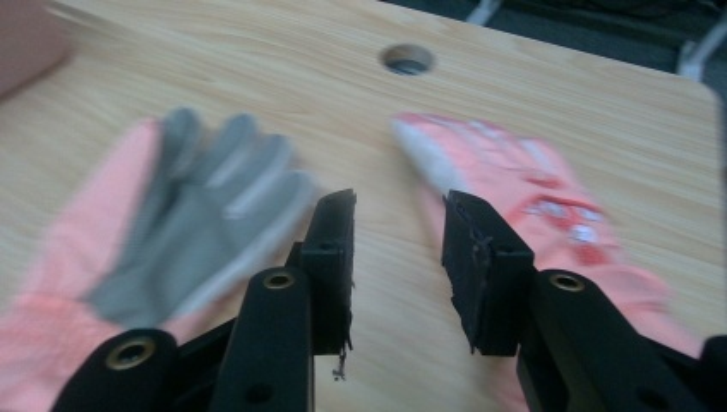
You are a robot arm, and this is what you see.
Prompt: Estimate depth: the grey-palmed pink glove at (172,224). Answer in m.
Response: 0.192 metres

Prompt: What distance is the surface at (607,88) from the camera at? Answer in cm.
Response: 31.4 centimetres

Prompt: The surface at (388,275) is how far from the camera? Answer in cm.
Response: 21.6 centimetres

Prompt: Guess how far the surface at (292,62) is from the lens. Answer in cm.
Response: 33.6 centimetres

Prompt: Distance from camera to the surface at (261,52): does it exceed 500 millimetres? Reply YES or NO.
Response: NO

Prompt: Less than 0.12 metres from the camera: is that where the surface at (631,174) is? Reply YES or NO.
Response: NO

